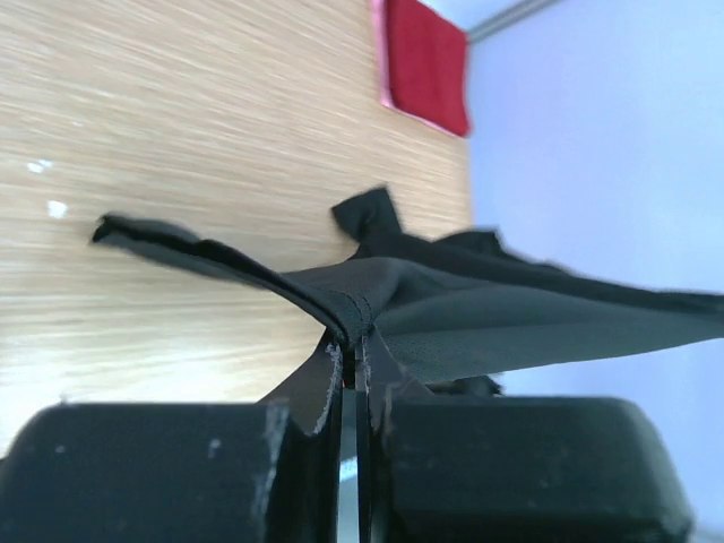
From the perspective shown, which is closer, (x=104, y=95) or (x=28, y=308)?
(x=28, y=308)

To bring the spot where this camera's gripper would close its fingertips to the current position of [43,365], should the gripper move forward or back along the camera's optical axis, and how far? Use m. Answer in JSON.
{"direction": "forward", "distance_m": 0.255}

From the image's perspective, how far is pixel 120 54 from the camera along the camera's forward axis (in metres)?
0.475

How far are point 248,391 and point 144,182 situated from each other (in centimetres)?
27.2

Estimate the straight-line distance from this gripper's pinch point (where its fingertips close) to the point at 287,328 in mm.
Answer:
459

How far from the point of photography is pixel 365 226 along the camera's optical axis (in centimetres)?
68.6

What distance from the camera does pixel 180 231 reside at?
494 mm

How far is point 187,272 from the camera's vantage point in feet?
1.660

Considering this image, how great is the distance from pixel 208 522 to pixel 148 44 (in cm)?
59.1

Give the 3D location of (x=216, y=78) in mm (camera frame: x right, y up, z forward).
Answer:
(-184, 245, 553)

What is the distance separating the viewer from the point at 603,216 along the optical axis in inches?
32.39

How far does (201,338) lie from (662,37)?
883 mm

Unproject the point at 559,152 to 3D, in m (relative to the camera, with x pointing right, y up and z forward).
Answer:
(0.392, 0.243, 0.882)

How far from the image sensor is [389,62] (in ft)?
2.503

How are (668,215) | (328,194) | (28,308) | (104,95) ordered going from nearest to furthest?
(28,308) → (104,95) → (328,194) → (668,215)

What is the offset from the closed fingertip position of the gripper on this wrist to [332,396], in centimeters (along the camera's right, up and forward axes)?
(-0.3, -0.5, -6.5)

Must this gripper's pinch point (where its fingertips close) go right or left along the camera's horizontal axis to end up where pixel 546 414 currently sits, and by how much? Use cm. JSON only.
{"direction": "right", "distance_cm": 1.7}

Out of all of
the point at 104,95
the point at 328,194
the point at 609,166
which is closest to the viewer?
the point at 104,95

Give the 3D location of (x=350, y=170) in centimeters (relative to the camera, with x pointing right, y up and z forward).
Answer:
(-2.0, 16.4, 70.4)

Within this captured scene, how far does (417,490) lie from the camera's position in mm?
32

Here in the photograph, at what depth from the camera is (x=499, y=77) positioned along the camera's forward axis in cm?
97.9

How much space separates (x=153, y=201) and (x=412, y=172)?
0.472 meters

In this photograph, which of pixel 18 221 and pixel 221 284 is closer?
pixel 18 221

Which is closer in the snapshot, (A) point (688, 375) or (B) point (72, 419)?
(B) point (72, 419)

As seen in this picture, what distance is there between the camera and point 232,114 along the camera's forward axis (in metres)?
0.564

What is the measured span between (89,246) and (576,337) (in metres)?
0.443

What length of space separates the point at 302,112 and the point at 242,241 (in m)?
0.222
